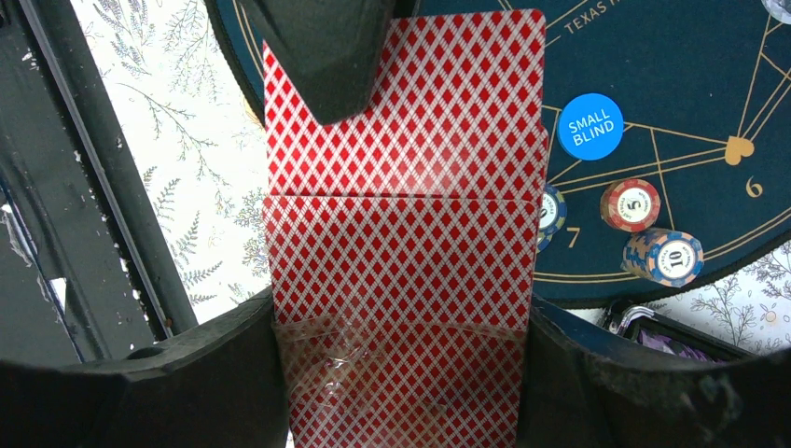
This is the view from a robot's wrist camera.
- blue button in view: YES
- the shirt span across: Not found
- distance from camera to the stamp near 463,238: Not in the image
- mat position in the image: 672,65
